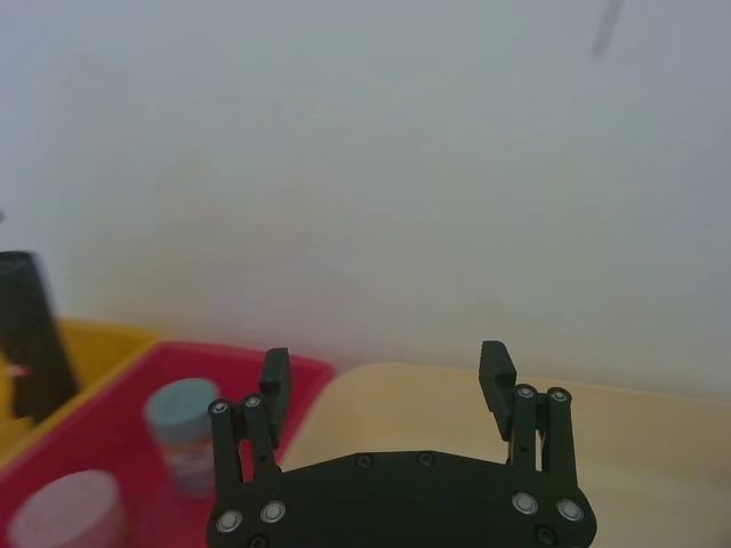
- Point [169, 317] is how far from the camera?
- 47.5 centimetres
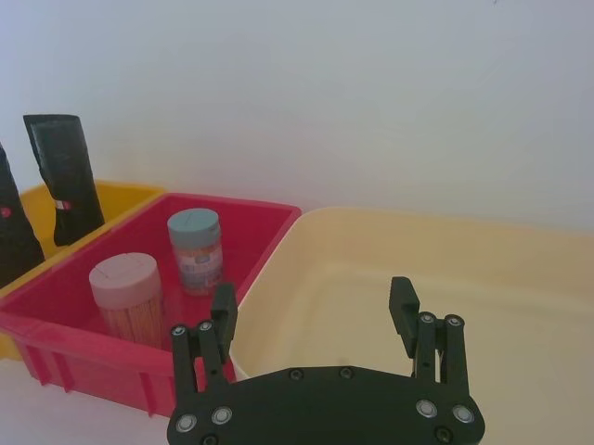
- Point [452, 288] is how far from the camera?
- 39.1 centimetres
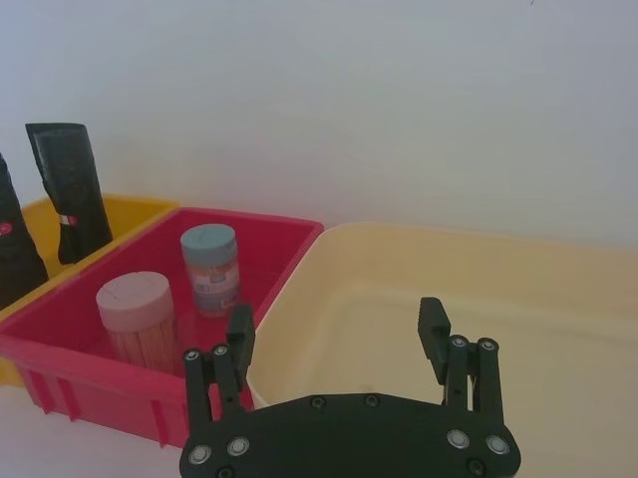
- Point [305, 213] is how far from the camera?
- 46.6 centimetres
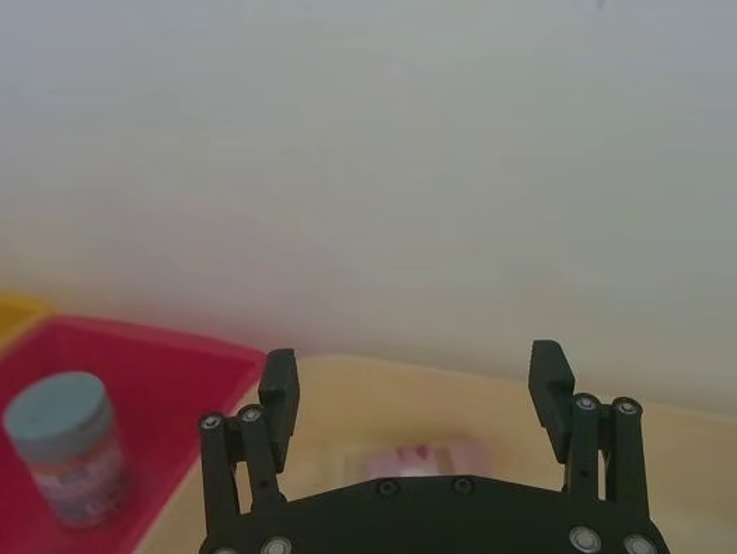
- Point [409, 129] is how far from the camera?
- 29.2 centimetres
